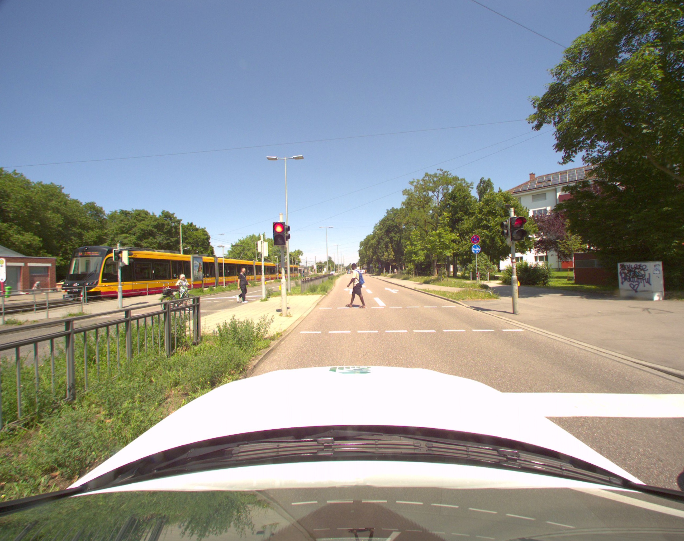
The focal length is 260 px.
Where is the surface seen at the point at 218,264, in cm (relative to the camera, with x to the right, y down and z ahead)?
(-1420, -54, 2828)

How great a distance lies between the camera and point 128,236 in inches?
2020

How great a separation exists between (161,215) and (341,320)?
62750 mm

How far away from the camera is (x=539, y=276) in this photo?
18036 millimetres

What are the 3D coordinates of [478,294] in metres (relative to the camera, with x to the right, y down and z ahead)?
(6.06, 1.15, 11.80)

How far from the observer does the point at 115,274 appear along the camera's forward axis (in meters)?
16.2

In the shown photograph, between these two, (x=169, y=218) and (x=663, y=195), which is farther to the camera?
(x=169, y=218)

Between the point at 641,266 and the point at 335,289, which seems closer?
the point at 641,266

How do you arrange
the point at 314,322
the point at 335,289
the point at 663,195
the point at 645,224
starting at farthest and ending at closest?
the point at 335,289 → the point at 663,195 → the point at 645,224 → the point at 314,322

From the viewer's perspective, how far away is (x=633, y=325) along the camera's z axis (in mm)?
5982

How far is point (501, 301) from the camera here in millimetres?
10578

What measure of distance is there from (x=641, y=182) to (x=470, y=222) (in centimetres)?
2293

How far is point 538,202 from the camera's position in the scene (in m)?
44.4

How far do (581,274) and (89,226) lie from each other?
93.4 meters

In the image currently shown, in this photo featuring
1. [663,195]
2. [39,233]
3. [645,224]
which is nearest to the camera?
[645,224]

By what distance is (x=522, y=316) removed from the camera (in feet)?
24.8

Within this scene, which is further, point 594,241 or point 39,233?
point 39,233

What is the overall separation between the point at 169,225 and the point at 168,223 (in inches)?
17.8

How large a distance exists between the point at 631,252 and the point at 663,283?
158 centimetres

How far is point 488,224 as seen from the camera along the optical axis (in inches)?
1155

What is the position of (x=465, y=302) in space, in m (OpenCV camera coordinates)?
(5.08, 1.39, 10.93)

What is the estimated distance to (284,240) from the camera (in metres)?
8.18

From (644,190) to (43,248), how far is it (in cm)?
8287
